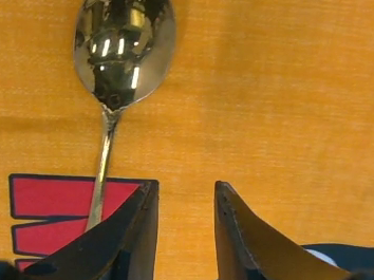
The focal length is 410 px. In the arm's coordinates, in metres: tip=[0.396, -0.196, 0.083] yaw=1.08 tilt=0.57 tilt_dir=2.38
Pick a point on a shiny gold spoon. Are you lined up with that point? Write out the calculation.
Shiny gold spoon: at (125, 34)
Going straight down, the gripper lands at: (165, 141)
Gap right in the image: about -0.018 m
Gap up in the image: about 0.054 m
Image right, in the arm's axes = (cos(yaw), sin(yaw)) = (cos(1.08), sin(1.08)) = (0.471, 0.882)
Image up, in the arm's axes = (-sin(yaw), cos(yaw)) = (-0.882, 0.471)
Move = gap right * image right + gap up * image up = -0.018 * (0.471, 0.882) + 0.054 * (-0.882, 0.471) = (-0.056, 0.010) m
Target = tip + move = (0.396, -0.196) + (-0.056, 0.010) = (0.340, -0.186) m
Length of the move = sqrt((-0.056)^2 + 0.010^2) = 0.057 m
Lined up (within 0.02 m)? 0.057 >= 0.02, so no
